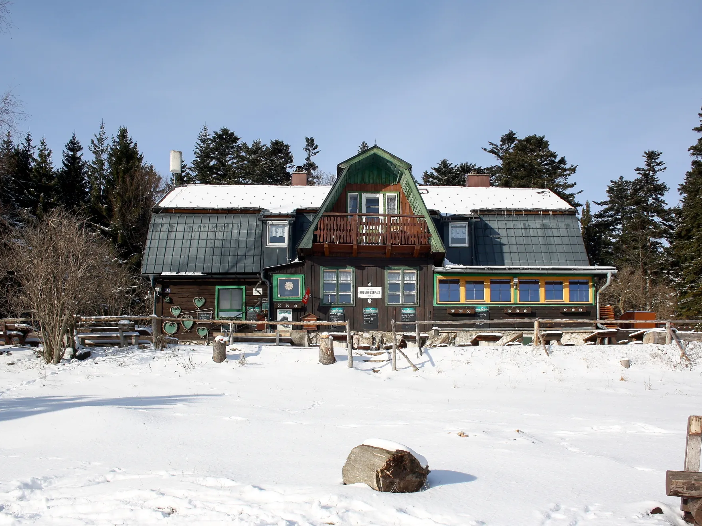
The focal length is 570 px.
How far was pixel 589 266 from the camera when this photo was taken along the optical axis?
2219 cm

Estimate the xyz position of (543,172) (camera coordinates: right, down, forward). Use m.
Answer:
(15.10, -7.09, 44.69)

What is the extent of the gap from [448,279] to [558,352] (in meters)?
5.87

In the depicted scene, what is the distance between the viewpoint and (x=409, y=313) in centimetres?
2156

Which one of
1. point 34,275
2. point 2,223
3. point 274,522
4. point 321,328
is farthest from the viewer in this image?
point 2,223

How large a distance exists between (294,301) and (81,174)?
78.8 feet

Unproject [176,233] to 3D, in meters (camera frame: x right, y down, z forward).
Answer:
(-7.20, -1.22, 23.67)

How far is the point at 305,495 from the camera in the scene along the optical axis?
19.0ft

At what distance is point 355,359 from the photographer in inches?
663

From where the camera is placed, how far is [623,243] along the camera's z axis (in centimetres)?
4219

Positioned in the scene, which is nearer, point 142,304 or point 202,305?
point 202,305

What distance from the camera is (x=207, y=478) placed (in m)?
6.30

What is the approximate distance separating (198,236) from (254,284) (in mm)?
3114

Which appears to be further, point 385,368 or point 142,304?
point 142,304

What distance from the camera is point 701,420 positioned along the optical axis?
19.3ft

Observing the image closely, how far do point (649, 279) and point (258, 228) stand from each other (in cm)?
2731

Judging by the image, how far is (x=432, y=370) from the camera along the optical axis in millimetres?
15678

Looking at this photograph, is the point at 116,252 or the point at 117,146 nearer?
the point at 116,252

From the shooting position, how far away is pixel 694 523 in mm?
5610

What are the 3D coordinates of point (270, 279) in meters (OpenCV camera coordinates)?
(-3.09, 0.61, 21.90)

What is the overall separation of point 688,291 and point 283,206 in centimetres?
2385

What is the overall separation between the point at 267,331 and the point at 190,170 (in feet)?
117

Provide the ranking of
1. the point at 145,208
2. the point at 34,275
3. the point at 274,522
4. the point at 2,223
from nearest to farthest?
1. the point at 274,522
2. the point at 34,275
3. the point at 2,223
4. the point at 145,208
